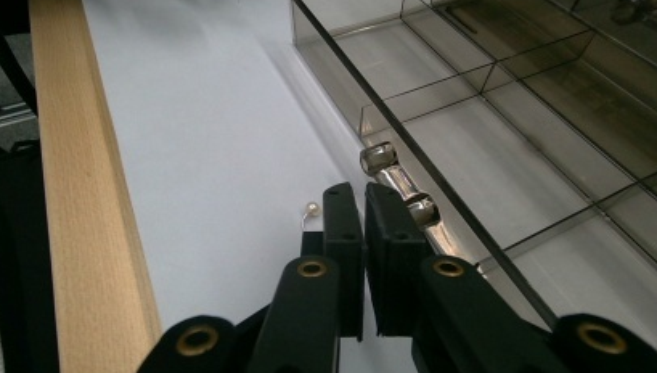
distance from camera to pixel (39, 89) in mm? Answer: 198 millimeters
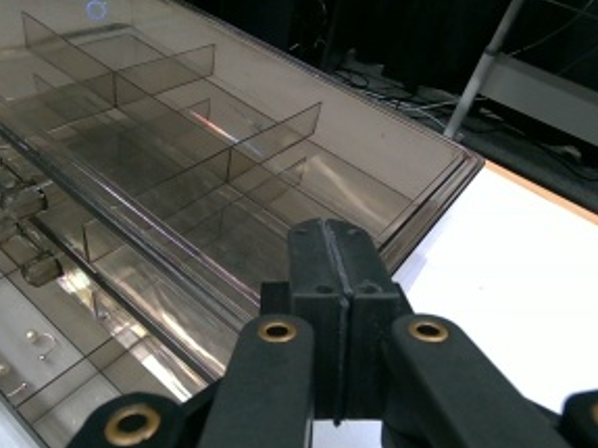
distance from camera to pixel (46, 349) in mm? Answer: 194 millimeters
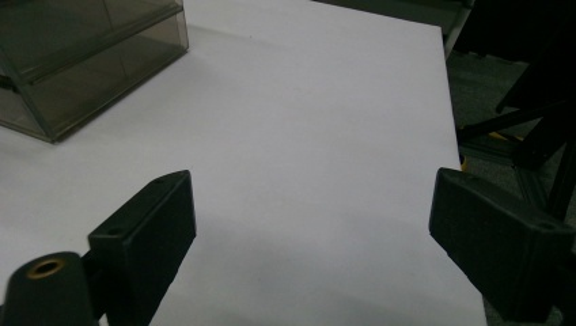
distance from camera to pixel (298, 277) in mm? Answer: 122 millimeters
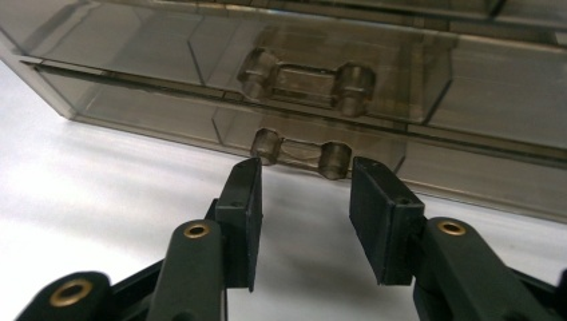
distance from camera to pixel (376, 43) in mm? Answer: 67 millimeters
